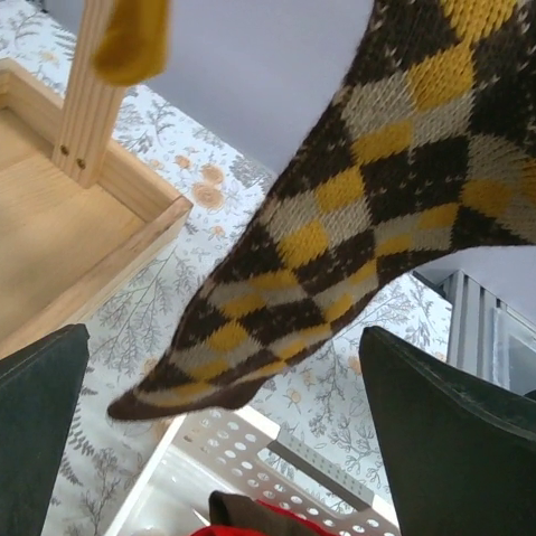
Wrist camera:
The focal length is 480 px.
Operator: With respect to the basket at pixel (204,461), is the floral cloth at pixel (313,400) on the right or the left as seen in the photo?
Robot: right
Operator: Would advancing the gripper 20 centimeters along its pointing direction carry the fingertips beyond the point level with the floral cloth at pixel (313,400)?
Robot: Yes.
